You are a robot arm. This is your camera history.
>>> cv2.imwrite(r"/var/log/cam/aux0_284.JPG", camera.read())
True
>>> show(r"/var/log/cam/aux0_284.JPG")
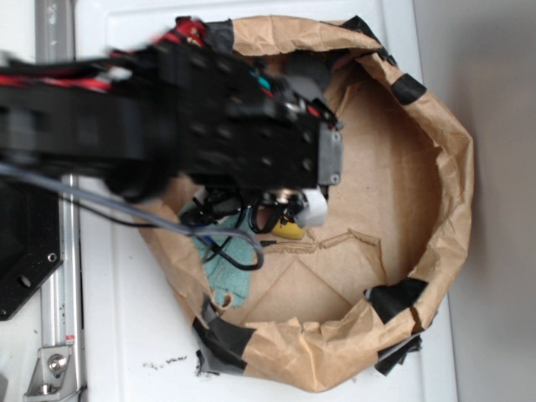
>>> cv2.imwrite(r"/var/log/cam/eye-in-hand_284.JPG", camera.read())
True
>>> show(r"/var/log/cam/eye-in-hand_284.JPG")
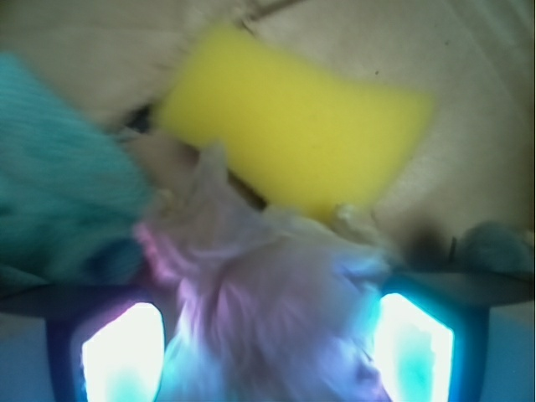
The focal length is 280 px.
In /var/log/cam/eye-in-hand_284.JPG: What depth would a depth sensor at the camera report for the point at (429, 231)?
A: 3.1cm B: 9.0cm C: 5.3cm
B
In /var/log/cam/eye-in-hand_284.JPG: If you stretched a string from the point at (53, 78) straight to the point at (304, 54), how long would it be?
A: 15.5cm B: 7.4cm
B
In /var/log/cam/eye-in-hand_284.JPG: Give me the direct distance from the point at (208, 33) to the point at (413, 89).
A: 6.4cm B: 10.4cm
A
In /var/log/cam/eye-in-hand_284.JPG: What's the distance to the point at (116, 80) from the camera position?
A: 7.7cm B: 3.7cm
A
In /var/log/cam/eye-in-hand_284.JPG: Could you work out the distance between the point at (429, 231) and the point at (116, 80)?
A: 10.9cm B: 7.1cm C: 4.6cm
A
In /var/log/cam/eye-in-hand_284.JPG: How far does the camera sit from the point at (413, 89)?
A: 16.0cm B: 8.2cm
B
